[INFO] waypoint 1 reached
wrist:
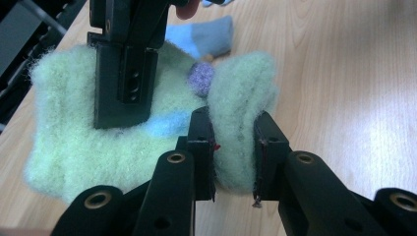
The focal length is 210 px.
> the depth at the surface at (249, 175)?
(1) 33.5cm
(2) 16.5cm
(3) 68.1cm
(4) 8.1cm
4
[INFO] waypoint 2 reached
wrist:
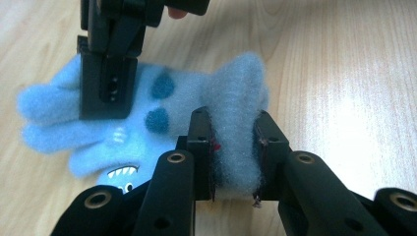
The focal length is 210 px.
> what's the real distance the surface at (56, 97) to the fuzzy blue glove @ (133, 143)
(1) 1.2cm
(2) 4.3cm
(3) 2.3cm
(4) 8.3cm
2
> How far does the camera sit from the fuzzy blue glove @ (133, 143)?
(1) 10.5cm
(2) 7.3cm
1
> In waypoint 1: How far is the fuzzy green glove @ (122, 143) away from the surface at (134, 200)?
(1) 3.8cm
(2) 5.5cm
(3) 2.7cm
1
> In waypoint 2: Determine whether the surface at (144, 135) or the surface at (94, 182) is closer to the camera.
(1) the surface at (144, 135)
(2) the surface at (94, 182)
1
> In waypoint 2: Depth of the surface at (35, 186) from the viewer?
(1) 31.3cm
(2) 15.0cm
2
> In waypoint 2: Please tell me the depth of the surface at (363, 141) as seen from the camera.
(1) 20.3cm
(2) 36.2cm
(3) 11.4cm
3
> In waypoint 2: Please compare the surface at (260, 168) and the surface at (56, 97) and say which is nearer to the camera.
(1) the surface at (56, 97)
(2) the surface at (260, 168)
2
